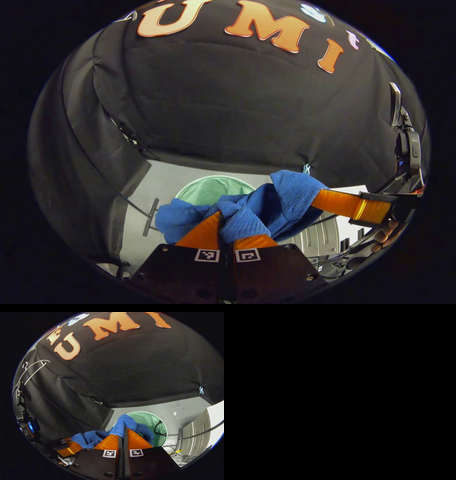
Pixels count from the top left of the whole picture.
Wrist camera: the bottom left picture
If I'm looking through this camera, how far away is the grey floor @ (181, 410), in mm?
About 708 millimeters.
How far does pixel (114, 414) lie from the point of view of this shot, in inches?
About 48.9 inches.
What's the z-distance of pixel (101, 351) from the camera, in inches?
About 20.6 inches.
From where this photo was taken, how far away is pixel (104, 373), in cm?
About 71.7 centimeters.
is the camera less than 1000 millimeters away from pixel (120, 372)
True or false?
True.
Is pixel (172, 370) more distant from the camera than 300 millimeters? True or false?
True.
